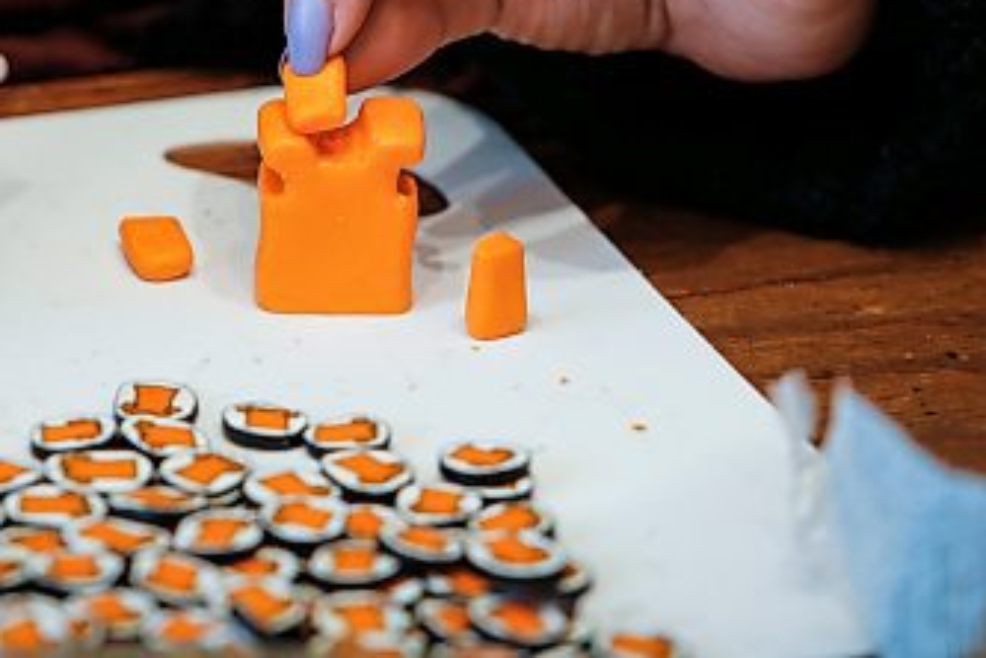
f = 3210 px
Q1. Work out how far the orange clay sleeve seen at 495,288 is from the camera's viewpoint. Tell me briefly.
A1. Roughly 60.1 centimeters.

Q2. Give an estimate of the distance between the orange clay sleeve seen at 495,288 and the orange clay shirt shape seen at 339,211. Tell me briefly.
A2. approx 3.4 centimeters

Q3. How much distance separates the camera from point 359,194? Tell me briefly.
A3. Around 60.9 centimeters.

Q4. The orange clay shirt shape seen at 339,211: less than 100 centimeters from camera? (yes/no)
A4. Yes

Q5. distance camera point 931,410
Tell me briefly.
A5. About 57.7 centimeters from the camera.

